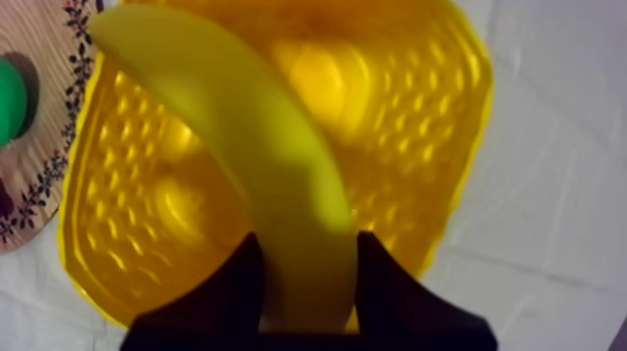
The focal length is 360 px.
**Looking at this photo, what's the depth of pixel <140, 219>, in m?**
0.212 m.

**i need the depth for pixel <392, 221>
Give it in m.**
0.219 m.

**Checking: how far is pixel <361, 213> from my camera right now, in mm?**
243 mm.

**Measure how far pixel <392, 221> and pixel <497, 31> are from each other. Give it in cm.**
20.1 cm.

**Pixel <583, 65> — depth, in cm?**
30.9 cm.

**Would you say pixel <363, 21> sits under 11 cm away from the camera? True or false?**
False.

